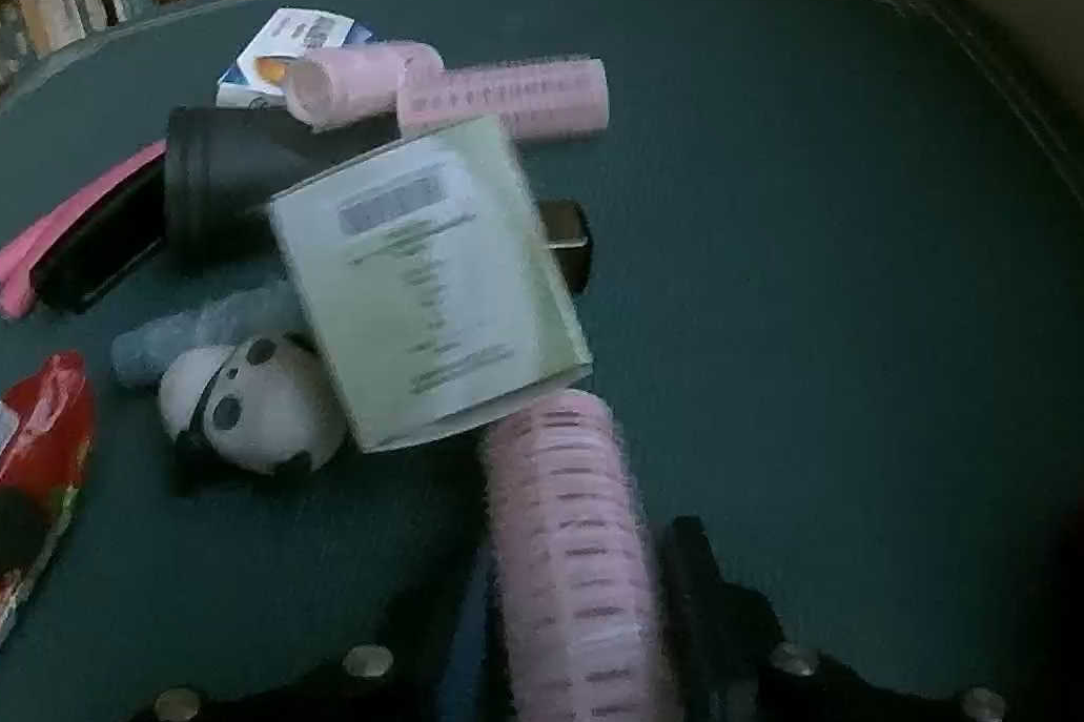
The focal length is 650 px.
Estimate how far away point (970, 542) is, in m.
0.122
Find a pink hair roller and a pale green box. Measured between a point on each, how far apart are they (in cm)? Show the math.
Pink hair roller: at (578, 591), depth ≈ 9.9 cm
Pale green box: at (427, 277), depth ≈ 11.5 cm
Offset in the image plane ≈ 5.9 cm
Depth offset = 11.5 − 9.9 = 1.6 cm
Straight-line distance = √(offset in the image plane² + depth offset²) = √(5.9² + 1.6²) = 6.1 cm
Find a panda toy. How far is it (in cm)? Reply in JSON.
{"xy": [248, 417], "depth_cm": 12.7}
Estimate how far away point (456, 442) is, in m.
0.145
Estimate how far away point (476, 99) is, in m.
0.204
